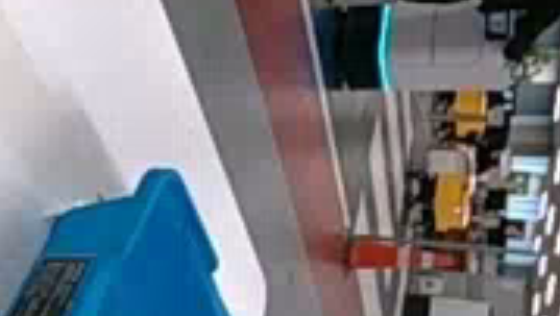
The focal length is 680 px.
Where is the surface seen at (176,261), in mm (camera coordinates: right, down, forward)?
(-70, 70, 451)

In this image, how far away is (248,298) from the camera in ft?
2.579

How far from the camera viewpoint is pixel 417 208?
8835 millimetres

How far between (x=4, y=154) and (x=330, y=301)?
4.608 meters

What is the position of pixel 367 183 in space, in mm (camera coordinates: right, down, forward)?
(724, 218, 5961)

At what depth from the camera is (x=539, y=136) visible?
10820 mm

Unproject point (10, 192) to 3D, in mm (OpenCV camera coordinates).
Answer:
(-152, 19, 365)

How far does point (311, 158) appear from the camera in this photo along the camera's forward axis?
4132mm

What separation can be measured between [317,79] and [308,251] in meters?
1.051

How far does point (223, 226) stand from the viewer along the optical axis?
0.697 meters

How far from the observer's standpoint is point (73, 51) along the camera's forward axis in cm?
42.2

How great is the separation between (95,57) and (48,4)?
6.0 cm

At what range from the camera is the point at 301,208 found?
3985 millimetres

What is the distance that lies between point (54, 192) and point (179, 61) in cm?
20.4

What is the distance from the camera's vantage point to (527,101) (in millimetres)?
10949

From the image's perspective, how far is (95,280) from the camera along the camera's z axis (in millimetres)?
335
